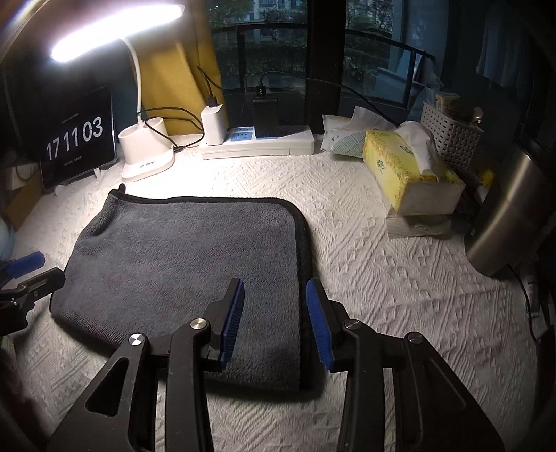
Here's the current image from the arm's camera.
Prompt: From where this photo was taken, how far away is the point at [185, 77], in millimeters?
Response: 268mm

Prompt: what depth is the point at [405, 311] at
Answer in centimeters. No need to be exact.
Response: 16cm

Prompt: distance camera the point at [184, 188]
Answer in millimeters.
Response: 279mm

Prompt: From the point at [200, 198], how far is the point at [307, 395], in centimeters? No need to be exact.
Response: 24cm

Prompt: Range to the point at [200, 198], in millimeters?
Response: 251mm

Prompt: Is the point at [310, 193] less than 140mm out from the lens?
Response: no

